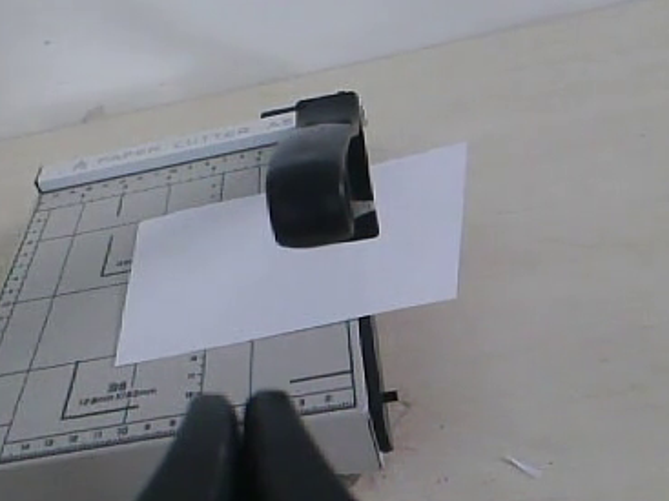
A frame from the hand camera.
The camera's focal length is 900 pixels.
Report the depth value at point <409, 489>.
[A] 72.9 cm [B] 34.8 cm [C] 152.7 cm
[B]
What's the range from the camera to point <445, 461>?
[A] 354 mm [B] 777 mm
[A]
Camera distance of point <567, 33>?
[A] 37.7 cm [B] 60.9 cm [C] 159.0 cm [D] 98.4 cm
[B]
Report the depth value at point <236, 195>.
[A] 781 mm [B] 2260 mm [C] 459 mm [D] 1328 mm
[C]
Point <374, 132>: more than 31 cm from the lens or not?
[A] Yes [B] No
[A]
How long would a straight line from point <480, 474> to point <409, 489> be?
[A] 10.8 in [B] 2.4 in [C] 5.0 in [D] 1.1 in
[D]
